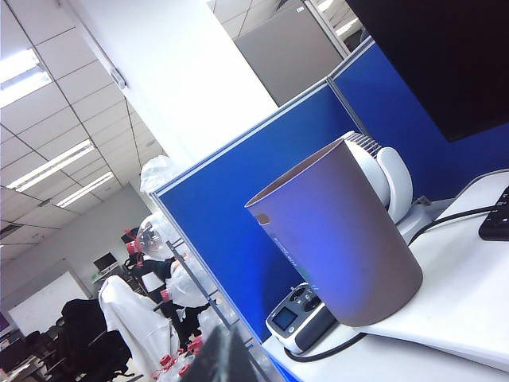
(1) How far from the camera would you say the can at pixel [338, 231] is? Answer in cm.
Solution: 52.2
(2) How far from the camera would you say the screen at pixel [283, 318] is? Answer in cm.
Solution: 78.8
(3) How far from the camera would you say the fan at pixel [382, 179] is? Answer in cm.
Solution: 78.8
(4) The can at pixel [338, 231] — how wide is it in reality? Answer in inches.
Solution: 6.5
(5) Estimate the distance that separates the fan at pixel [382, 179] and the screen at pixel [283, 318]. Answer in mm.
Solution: 371
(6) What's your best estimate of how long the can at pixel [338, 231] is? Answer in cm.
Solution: 29.8
